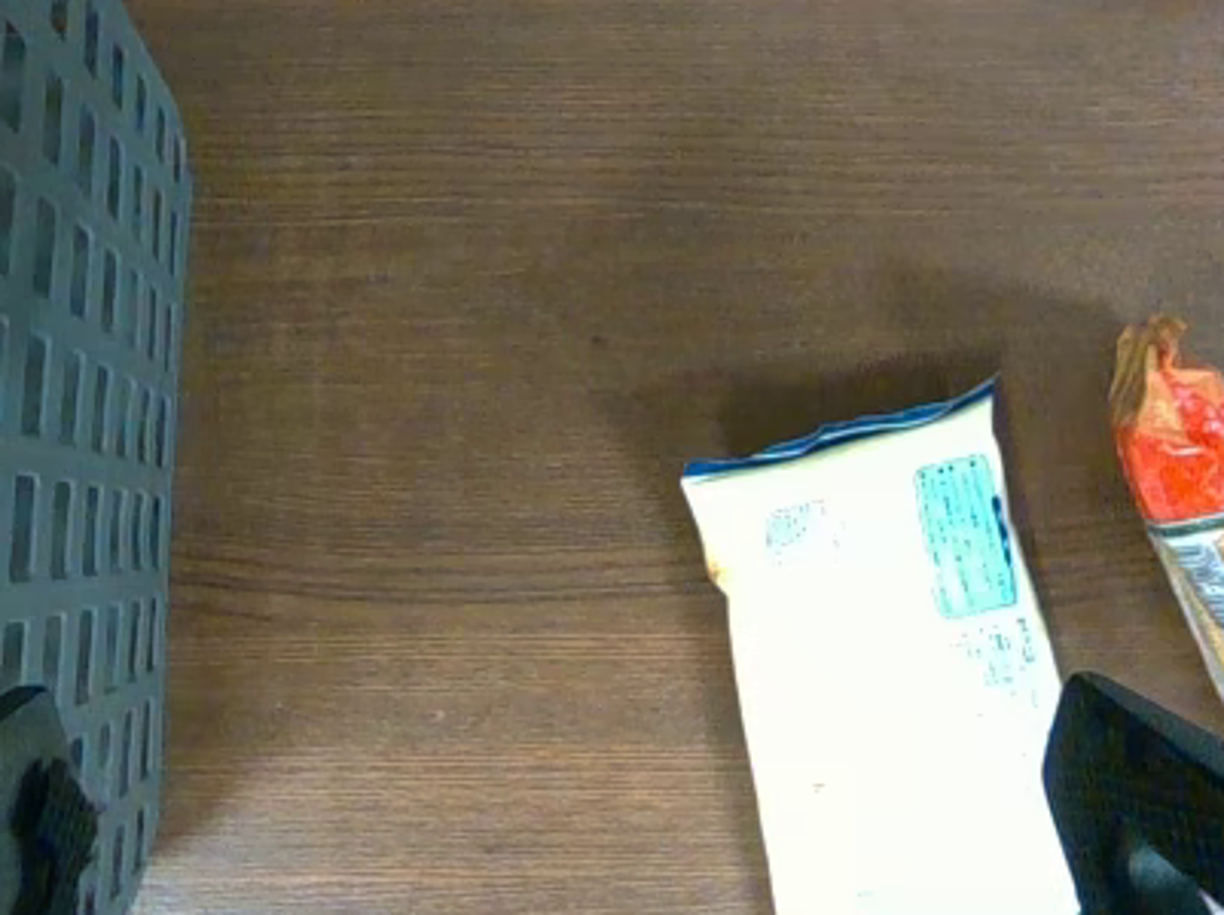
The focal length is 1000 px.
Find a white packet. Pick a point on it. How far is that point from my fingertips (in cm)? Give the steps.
Where the fingertips would meet: pixel (559, 738), depth ≈ 9.5 cm
White packet: pixel (862, 556), depth ≈ 38.1 cm
Ahead = object depth - fingertip depth = 38.1 - 9.5 = 28.6 cm
Right of the fingertips ≈ 11.3 cm
Down from the fingertips ≈ 3.1 cm
Distance = sqrt(ahead^2 + right^2 + down^2) = sqrt(28.6^2 + 11.3^2 + 3.1^2) = 30.9 cm
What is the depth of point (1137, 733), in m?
0.083
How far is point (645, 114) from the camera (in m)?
0.446
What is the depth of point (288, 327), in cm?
43.0
